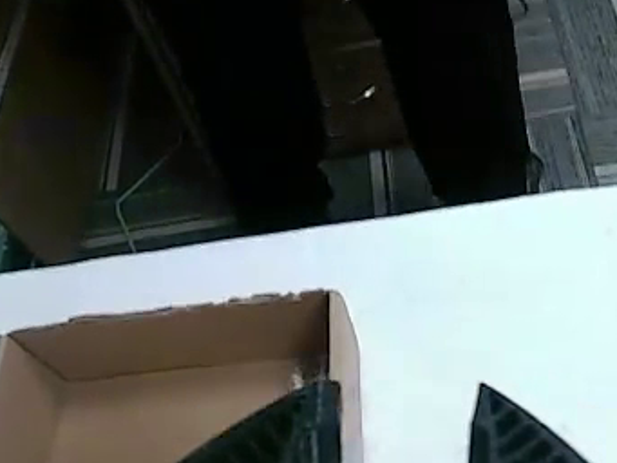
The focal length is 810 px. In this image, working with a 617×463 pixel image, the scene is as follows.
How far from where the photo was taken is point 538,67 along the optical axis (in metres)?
1.362

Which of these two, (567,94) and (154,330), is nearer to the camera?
(154,330)

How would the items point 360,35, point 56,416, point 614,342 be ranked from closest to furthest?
point 614,342 → point 56,416 → point 360,35

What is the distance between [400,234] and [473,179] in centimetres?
58.8

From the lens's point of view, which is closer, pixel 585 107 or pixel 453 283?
pixel 453 283

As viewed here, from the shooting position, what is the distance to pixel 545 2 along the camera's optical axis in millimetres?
1444

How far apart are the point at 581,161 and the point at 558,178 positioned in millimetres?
45

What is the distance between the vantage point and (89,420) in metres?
0.392

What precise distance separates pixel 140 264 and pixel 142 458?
0.368ft

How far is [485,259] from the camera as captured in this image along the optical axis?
1.275ft

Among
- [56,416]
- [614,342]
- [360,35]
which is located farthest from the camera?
[360,35]

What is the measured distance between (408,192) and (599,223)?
36.22 inches

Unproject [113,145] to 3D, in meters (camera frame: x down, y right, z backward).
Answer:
(-0.157, -0.360, -1.581)

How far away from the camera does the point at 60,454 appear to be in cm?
38.5

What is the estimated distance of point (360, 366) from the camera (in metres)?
0.372

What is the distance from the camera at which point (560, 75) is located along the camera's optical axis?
1340 mm

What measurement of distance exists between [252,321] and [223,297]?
0.200 feet

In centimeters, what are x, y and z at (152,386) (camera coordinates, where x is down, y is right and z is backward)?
(7.4, -7.4, -39.4)

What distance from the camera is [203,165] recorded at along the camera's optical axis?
1.488 m

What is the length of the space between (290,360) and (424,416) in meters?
0.071

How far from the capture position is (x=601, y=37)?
1358 mm

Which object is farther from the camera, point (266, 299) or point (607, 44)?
point (607, 44)

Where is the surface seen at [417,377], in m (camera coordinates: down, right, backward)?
(0.066, 0.049, -0.362)
